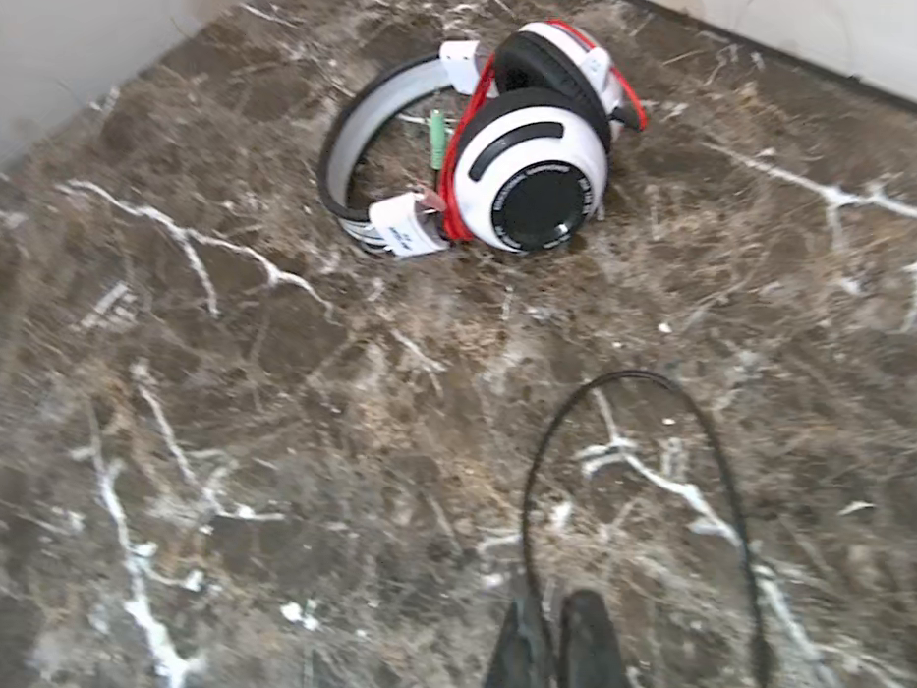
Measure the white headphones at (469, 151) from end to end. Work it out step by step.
Physical span ≈ 24.3 cm
Edges: (318, 188), (641, 111)
Apparent span = √((641 − 318)² + (188 − 111)²) = 332 px
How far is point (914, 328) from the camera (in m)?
0.384
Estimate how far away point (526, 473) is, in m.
0.369
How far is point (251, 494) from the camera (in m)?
0.385
